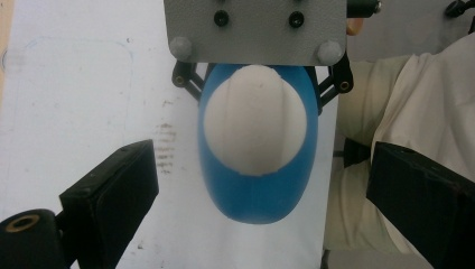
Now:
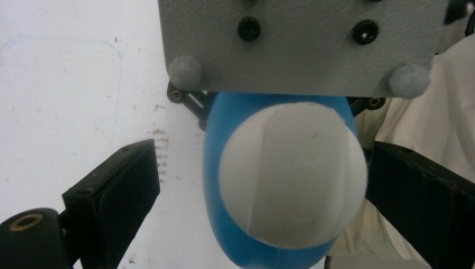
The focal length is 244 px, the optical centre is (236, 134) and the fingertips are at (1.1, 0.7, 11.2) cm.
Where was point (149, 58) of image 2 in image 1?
[158, 57]
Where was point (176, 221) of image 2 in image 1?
[182, 210]
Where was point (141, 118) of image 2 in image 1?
[150, 113]
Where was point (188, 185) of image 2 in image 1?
[194, 175]
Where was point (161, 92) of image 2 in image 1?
[169, 88]
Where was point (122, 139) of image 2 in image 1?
[133, 133]
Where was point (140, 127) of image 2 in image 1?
[149, 121]
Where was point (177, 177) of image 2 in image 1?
[183, 168]
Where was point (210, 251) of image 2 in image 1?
[213, 238]
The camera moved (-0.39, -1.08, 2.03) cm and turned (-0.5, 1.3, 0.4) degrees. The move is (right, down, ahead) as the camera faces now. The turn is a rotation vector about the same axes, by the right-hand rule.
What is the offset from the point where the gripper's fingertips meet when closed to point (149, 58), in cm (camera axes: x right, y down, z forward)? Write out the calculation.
Match in image 1: (158, 57)
Lens distortion: small
Corrected for the turn = (158, 57) rotated by (0.5, -1.3, -0.4) degrees = (151, 55)
Parallax in y = 55 - 58 = -3 px, too small to triangulate
Depth by eye: about 32.4 cm
Right of the camera = (x - centre x) * depth / focal length = (149 - 236) * 32.4 / 244 = -11.6 cm
Down from the camera = (y - centre y) * depth / focal length = (58 - 134) * 32.4 / 244 = -10.1 cm
From the fingertips = (right, down, depth) - fingertips = (-11.6, -10.1, 32.4) - (1.1, 0.7, 11.2) = (-12.7, -10.8, 21.2) cm
Between the fingers? no
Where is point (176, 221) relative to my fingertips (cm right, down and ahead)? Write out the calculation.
Match in image 1: (182, 210)
Lens distortion: small
Corrected for the turn = (182, 210) rotated by (0.5, -1.3, -0.4) degrees = (177, 208)
Parallax in y = 208 - 221 = -13 px
Pixels from centre = 208 - 134 = 74 px
Depth = (focal length * move down - pixels from centre * move ahead) / parallax = (244 * (-1.08) - 74 * 2.03) / (-13) = (-263.52 - 150.22) / (-13) = -413.74 / (-13) = 31.8 cm
Right of the camera = (x - centre x) * depth / focal length = (176 - 236) * 31.8 / 244 = -7.8 cm
Down from the camera = (y - centre y) * depth / focal length = (221 - 134) * 31.8 / 244 = 11.3 cm
From the fingertips = (right, down, depth) - fingertips = (-7.8, 11.3, 31.8) - (1.1, 0.7, 11.2) = (-8.9, 10.6, 20.6) cm
Between the fingers? no
